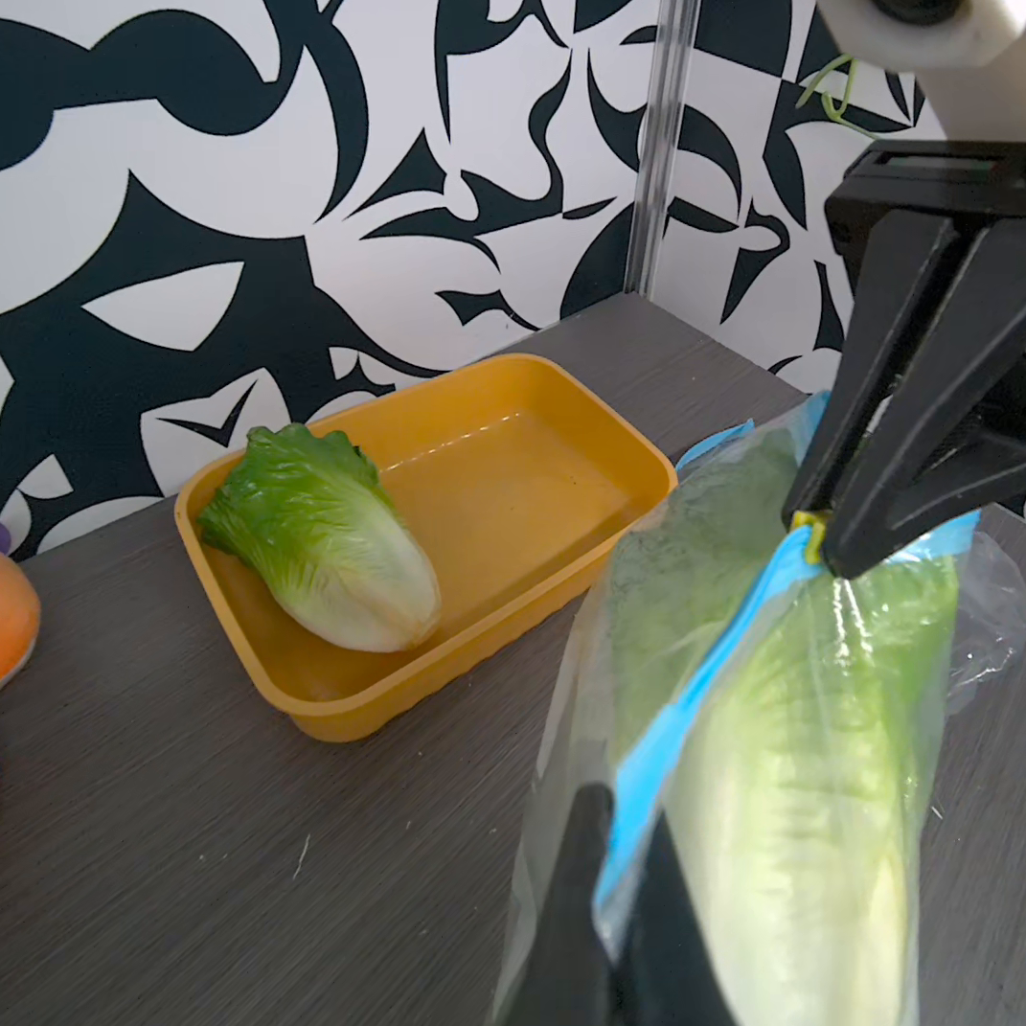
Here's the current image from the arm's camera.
[request] If the cabbage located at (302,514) were dragged vertically to the bottom of the photo, would the bottom-right quarter contain it?
[reply] no
[request] Want the cabbage closer to the image centre? Push it from which side, right or left?
[reply] left
